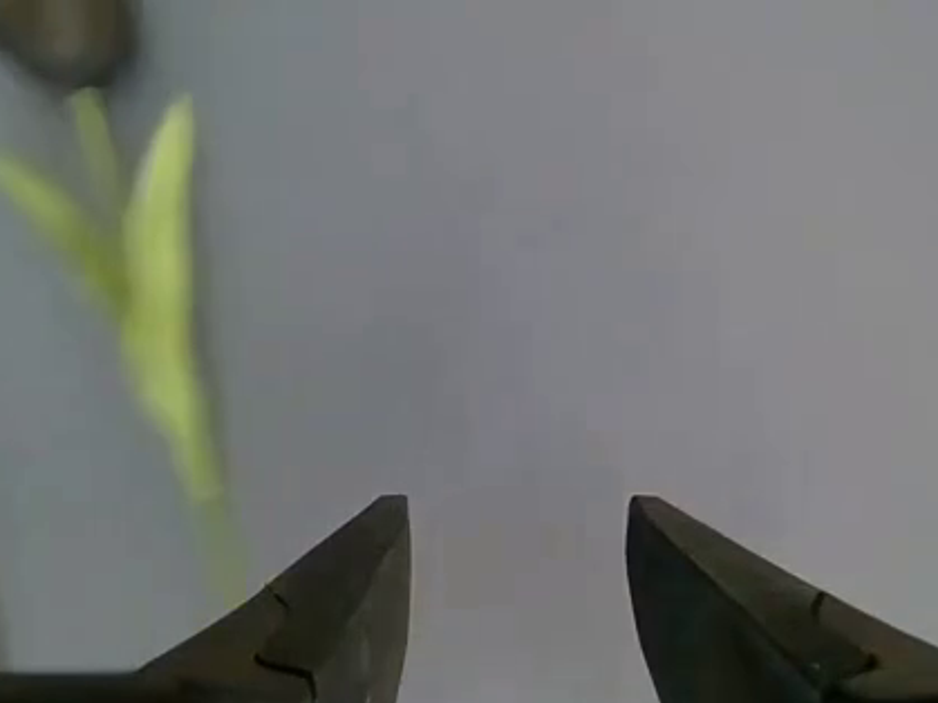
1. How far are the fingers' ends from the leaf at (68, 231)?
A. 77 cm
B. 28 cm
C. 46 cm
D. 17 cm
D
